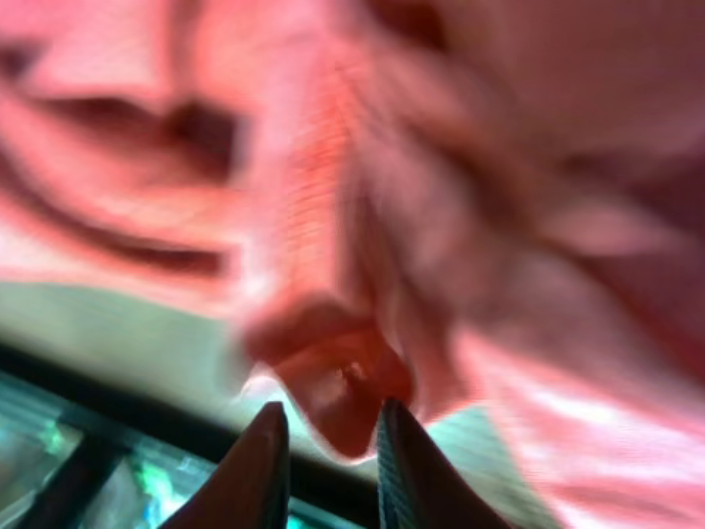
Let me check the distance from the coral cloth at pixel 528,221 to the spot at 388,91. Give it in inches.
1.6 inches
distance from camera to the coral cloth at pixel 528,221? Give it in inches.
4.2 inches
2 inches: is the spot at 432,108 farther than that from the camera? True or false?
True
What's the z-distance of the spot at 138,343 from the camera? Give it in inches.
8.1 inches
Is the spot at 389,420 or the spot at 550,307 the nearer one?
The spot at 389,420
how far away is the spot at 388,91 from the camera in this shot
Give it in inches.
3.8 inches
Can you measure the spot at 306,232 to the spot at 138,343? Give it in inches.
5.0 inches
